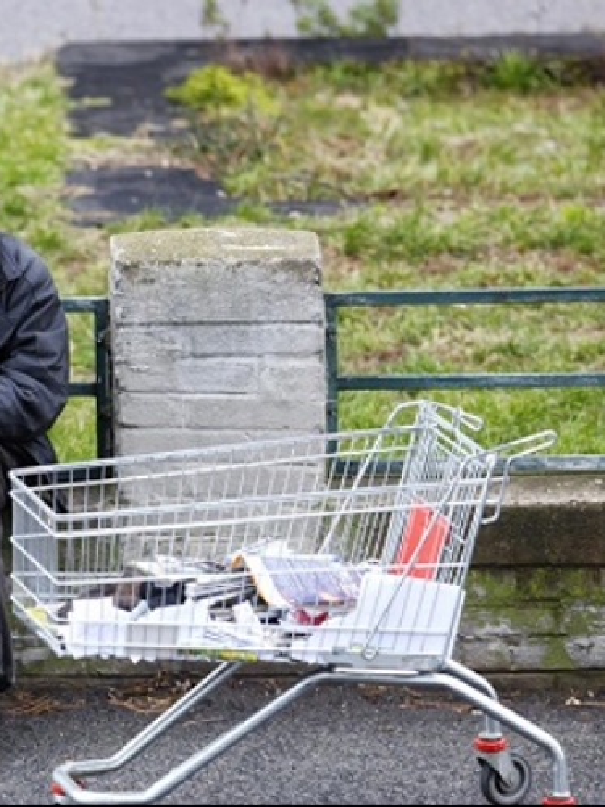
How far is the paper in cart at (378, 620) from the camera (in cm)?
969.5
